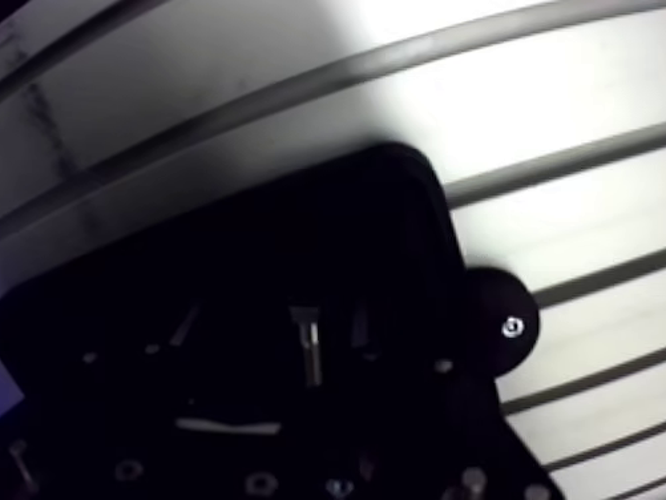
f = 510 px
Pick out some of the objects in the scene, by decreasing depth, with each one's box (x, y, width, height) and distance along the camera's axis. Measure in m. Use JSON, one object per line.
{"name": "silver metal screw", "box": [501, 316, 24, 22], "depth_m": 0.179}
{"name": "black round part", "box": [465, 267, 75, 111], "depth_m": 0.177}
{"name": "silver metal screw", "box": [290, 307, 32, 80], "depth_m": 0.166}
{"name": "silver metal screw", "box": [8, 440, 31, 55], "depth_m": 0.086}
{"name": "silver metal screw", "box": [114, 459, 31, 24], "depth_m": 0.081}

